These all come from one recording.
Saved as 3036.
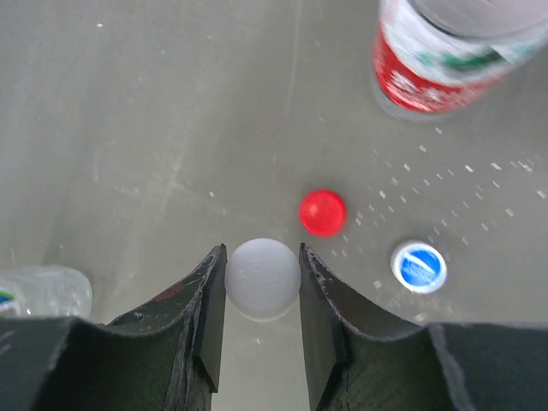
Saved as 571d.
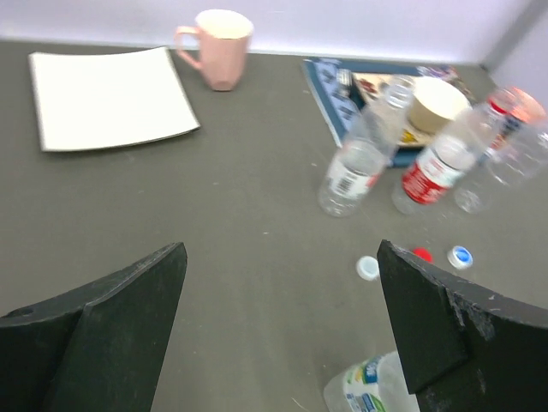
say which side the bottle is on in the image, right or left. right
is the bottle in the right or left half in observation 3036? left
